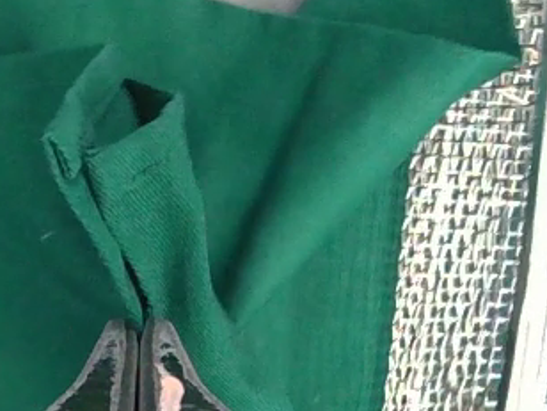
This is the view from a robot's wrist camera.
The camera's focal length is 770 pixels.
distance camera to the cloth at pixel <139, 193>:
15 cm.
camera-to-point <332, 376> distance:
26 cm.
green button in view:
0.
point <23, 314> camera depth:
21 cm.
